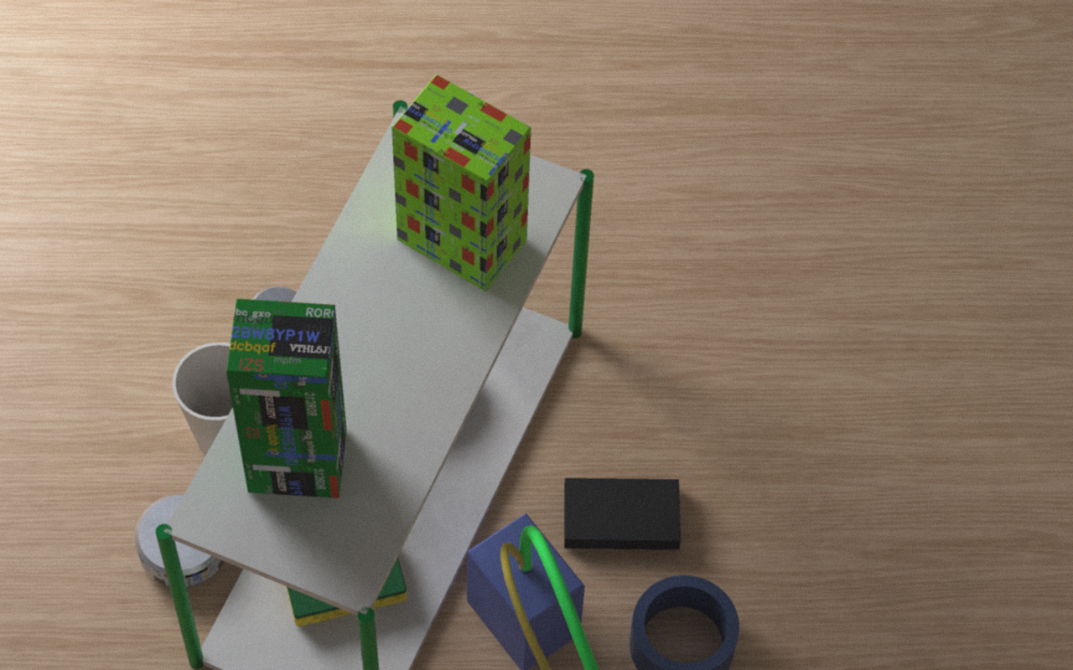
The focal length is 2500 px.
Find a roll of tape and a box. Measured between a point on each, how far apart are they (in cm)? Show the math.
Roll of tape: at (688, 597), depth ≈ 232.1 cm
Box: at (622, 513), depth ≈ 236.4 cm
Offset in the image plane ≈ 9.6 cm
Depth offset = 236.4 − 232.1 = 4.3 cm
Straight-line distance = √(offset in the image plane² + depth offset²) = √(9.6² + 4.3²) = 10.5 cm
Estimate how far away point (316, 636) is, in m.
2.31
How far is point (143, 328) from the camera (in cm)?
247.5
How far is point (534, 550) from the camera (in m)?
2.24
